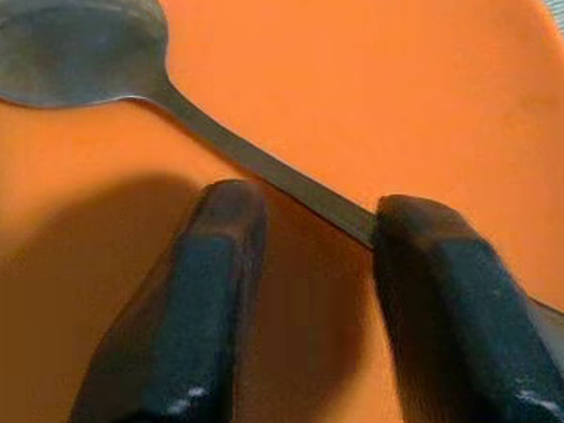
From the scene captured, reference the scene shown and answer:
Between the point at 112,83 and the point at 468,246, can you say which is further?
the point at 112,83

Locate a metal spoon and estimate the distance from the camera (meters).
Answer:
(47,28), 0.126 meters

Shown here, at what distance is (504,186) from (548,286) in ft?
0.070

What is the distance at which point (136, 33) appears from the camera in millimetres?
130

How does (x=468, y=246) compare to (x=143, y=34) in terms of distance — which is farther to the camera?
(x=143, y=34)

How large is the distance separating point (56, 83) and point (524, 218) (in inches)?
3.90

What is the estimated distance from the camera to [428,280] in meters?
0.073

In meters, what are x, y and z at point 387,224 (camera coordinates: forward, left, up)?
(0.095, -0.017, -0.002)

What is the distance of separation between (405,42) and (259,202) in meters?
0.063

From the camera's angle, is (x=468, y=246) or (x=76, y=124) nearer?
(x=468, y=246)

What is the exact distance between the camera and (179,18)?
13.6 cm

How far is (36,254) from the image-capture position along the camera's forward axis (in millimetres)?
109

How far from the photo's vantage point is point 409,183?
11.8cm

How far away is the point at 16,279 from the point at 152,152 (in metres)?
0.035

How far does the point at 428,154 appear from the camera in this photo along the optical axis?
12.2cm

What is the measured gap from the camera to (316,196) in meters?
0.117

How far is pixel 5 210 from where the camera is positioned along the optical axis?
0.112 metres

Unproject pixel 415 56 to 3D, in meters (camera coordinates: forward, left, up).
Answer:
(0.137, -0.031, 0.036)
